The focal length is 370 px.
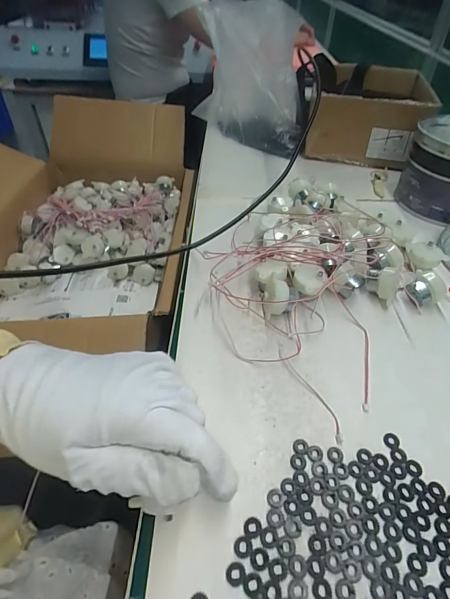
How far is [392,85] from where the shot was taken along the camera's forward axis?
0.64 m

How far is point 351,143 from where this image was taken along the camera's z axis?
21.36 inches

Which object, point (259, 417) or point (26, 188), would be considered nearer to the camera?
point (259, 417)

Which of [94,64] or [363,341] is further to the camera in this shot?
[94,64]

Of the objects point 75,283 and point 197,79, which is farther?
point 197,79

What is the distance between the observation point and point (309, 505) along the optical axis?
0.778ft

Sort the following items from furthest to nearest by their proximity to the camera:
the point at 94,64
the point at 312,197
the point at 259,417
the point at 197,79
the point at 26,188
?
1. the point at 197,79
2. the point at 94,64
3. the point at 26,188
4. the point at 312,197
5. the point at 259,417

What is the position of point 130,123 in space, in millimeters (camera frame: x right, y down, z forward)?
(-182, -344, 688)

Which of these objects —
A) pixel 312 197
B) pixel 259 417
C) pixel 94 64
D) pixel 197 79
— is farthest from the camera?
pixel 197 79

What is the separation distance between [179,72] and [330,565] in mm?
1315

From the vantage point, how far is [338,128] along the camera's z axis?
531mm

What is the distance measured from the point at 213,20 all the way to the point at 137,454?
693 millimetres

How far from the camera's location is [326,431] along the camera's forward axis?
26.9 centimetres

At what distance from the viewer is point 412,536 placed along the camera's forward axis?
225mm

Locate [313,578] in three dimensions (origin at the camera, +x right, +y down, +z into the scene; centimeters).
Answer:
(4.9, 15.0, 21.3)

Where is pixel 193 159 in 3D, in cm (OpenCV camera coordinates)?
(-6.3, -28.7, 72.2)

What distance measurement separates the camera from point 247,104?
2.115ft

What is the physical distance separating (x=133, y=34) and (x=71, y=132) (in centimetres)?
47.4

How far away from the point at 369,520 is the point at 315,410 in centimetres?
7.4

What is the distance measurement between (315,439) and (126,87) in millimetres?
1289

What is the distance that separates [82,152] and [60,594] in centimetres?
72.1

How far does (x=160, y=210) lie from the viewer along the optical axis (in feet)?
2.24

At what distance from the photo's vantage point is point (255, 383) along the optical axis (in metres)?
0.29
